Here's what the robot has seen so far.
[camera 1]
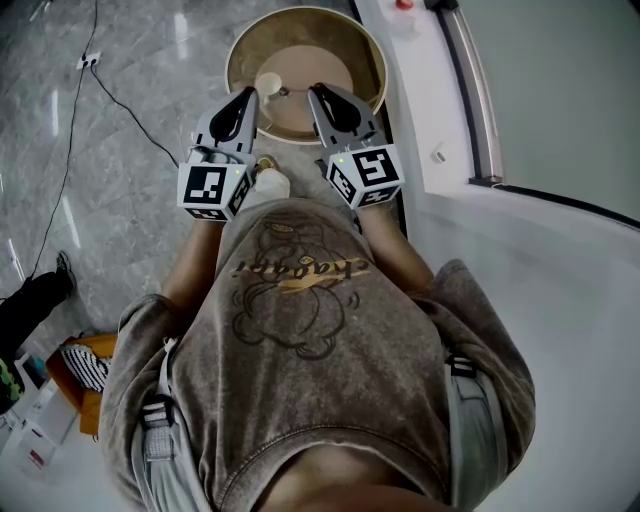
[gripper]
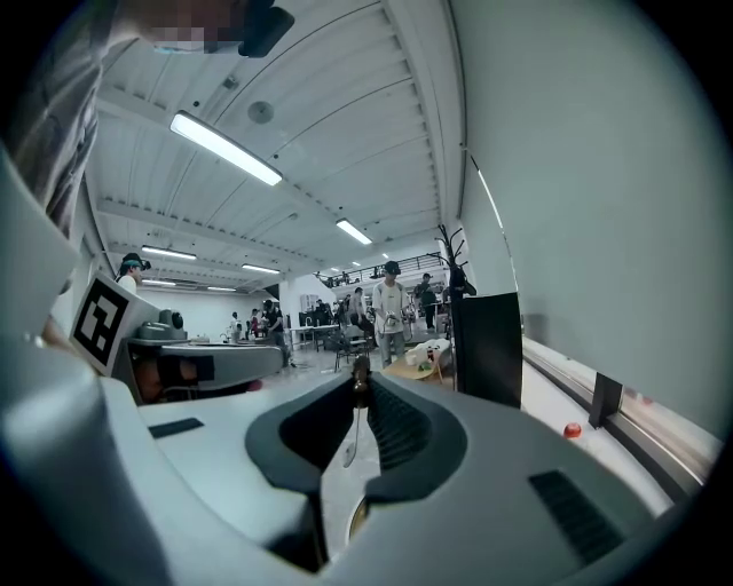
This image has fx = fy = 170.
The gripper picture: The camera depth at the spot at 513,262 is 3.7 ft.
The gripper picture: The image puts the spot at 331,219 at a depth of 9.4 ft.
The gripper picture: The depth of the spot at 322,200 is 8.1 ft.
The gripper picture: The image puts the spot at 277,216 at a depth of 8.7 ft.
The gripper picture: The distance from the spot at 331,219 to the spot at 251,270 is 11.0 ft.
